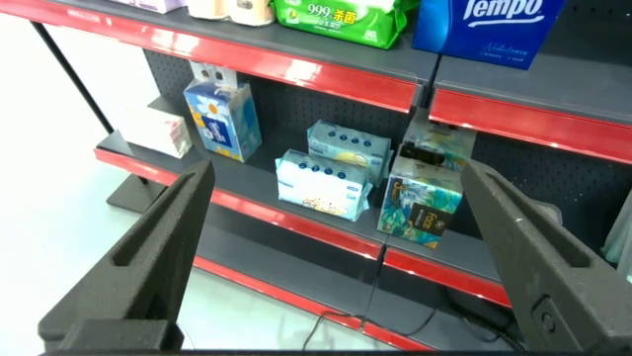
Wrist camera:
How wide is the blue box at <226, 118> from the gripper's point of view?
~0.156 meters

Which of these is closer to the viewer: the blue box at <226, 118> or the teal patterned box at <425, 198>?
The teal patterned box

